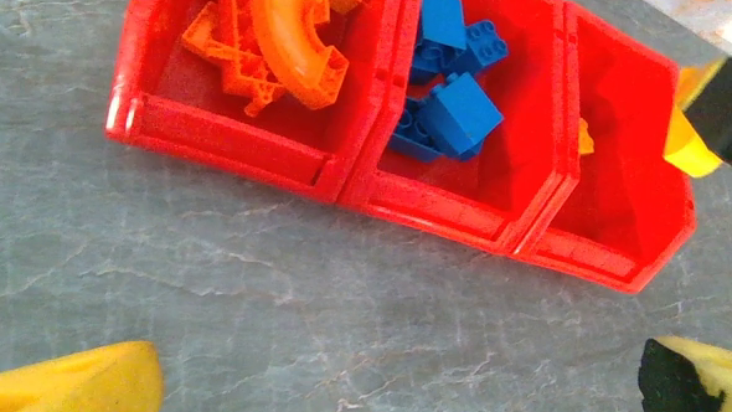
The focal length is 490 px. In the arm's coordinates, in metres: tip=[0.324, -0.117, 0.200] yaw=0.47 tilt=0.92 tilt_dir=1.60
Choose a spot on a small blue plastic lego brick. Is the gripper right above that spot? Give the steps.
Small blue plastic lego brick: at (459, 114)
Where the gripper would land: (221, 363)
Gap right in the picture ≈ 0.113 m
Gap up in the picture ≈ 0.140 m
Picture right, in the arm's axes = (cos(yaw), sin(yaw)) = (cos(0.47), sin(0.47)) = (0.892, 0.453)
Picture up, in the arm's axes = (-sin(yaw), cos(yaw)) = (-0.453, 0.892)
Move = gap right · picture right + gap up · picture up = 0.113 · (0.892, 0.453) + 0.140 · (-0.453, 0.892) = (0.037, 0.176) m
New position = tip + move = (0.324, -0.117) + (0.037, 0.176) = (0.361, 0.059) m
Length of the move = √(0.037² + 0.176²) = 0.180 m
Lined up (within 0.02 m)? 0.180 ≥ 0.02, so no
